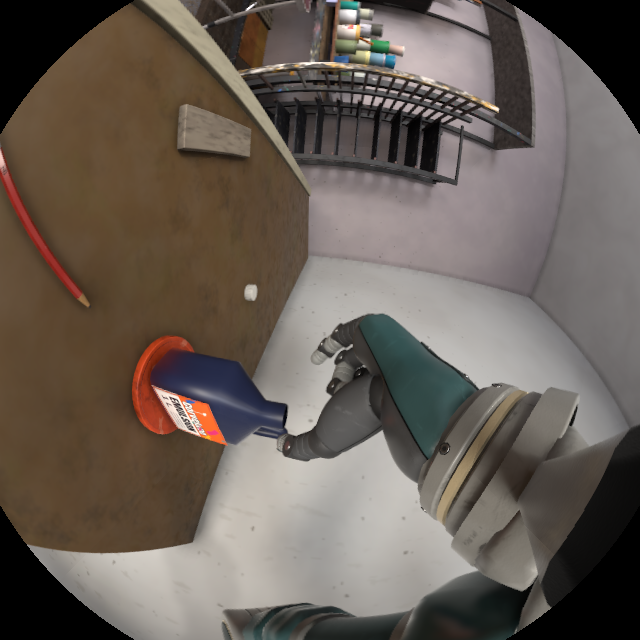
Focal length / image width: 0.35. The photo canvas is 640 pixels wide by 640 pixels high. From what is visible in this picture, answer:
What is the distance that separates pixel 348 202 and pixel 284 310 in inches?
33.77

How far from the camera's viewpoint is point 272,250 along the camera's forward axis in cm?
63.1

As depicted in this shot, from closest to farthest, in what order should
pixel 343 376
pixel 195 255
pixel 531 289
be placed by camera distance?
pixel 343 376, pixel 195 255, pixel 531 289

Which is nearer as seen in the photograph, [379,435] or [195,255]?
[195,255]

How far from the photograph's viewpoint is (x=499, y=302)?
119.5 centimetres

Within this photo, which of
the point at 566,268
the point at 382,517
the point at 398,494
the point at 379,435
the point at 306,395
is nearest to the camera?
the point at 382,517

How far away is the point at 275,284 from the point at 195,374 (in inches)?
21.92

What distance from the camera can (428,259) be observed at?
140.3cm

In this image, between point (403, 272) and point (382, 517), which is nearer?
point (382, 517)

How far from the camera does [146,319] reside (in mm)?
191

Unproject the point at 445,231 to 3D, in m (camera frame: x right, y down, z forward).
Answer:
(0.856, -0.604, 1.271)

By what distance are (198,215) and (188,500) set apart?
454 mm

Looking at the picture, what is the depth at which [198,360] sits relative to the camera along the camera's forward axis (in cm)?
21.2

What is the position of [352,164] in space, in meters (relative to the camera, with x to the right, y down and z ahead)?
(0.193, -0.925, 1.093)

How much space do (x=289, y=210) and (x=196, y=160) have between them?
574mm

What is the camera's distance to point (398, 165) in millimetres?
835

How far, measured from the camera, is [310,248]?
147.0cm

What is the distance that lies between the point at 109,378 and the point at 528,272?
7.659 ft

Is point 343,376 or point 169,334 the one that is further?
point 169,334

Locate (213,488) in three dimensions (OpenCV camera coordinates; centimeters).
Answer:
(-21.9, 34.7, 32.9)

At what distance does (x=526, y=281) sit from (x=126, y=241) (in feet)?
7.617

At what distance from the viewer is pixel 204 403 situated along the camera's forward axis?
17.9 cm

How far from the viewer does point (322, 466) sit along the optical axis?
1.332ft
